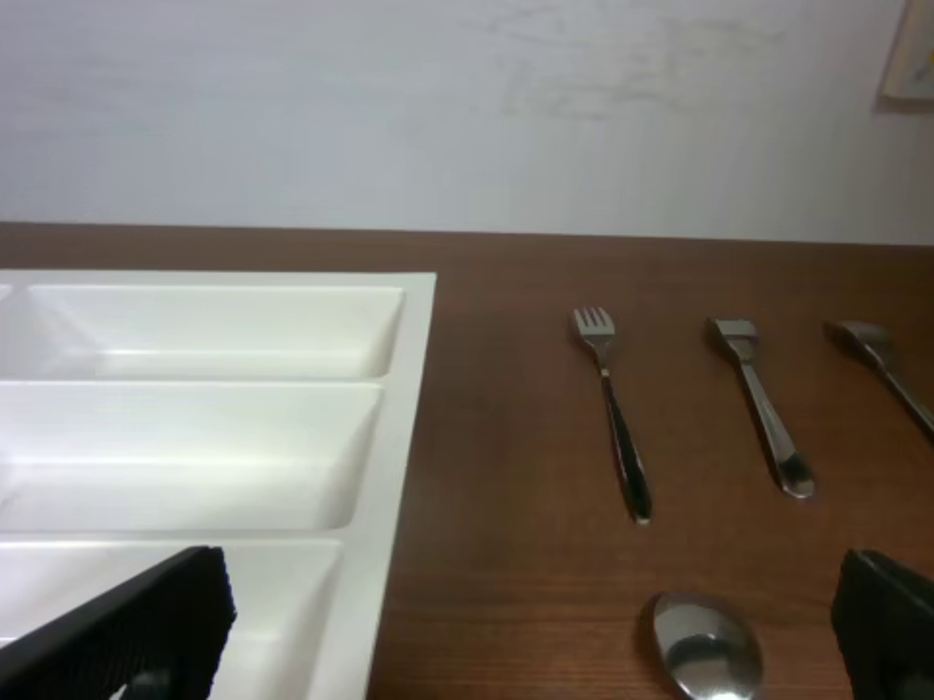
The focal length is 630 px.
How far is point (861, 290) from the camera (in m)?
0.54
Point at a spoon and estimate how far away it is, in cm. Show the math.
Location: (707, 640)
Edges: (658, 646), (757, 646)
Size in the image = 757 − 658 = 99 px
True size ≈ 4.1 cm
Distance = focal length × true size ÷ size in the image = 630 × 4.1 ÷ 99 = 26.1 cm
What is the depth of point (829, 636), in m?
0.27
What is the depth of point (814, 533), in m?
0.32
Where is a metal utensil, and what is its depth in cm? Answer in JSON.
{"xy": [862, 339], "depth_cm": 45.6}
